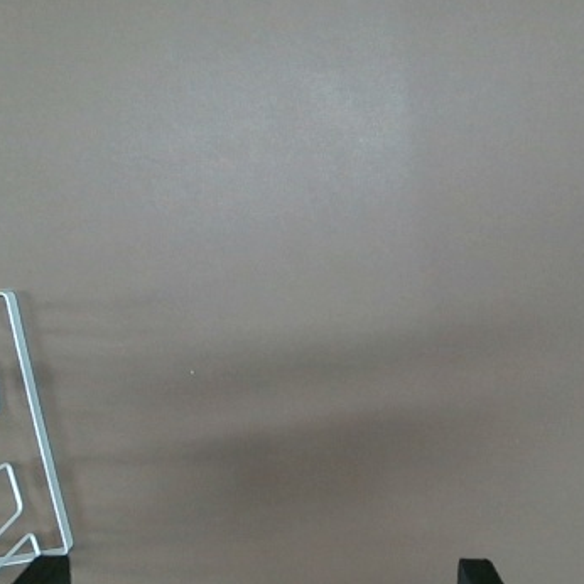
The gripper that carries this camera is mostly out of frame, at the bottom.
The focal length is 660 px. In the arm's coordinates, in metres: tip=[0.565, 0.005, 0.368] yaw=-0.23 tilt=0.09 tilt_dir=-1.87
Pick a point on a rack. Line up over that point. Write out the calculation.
Rack: pixel (17, 417)
Where the gripper would land: (299, 319)
Gap right in the picture ≈ -0.234 m
Gap up in the picture ≈ -0.077 m
Picture right, in the arm's axes = (cos(yaw), sin(yaw)) = (cos(-0.23), sin(-0.23)) = (0.974, -0.228)
Picture up, in the arm's axes = (-sin(yaw), cos(yaw)) = (0.228, 0.974)
Move = gap right · picture right + gap up · picture up = -0.234 · (0.974, -0.228) + (-0.077) · (0.228, 0.974) = (-0.245, -0.022) m
New position = tip + move = (0.565, 0.005) + (-0.245, -0.022) = (0.320, -0.017) m
Distance to move = √((-0.245)² + (-0.022)²) = 0.246 m
Lined up already (within 0.02 m)? 0.246 ≥ 0.02, so no
